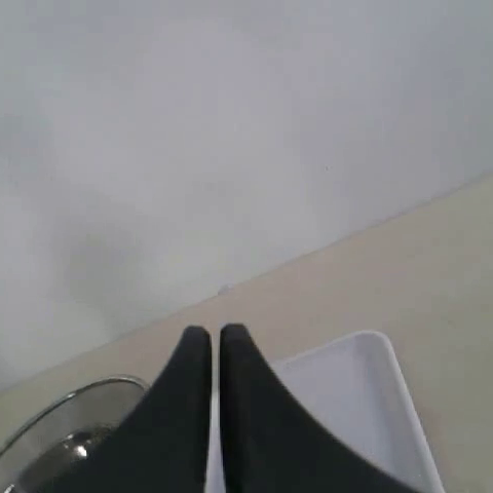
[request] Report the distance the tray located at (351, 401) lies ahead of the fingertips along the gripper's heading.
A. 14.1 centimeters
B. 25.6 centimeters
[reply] B
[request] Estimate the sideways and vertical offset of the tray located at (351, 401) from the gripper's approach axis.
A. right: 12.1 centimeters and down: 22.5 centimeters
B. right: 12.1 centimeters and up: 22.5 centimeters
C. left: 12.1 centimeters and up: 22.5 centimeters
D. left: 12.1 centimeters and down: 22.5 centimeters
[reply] A
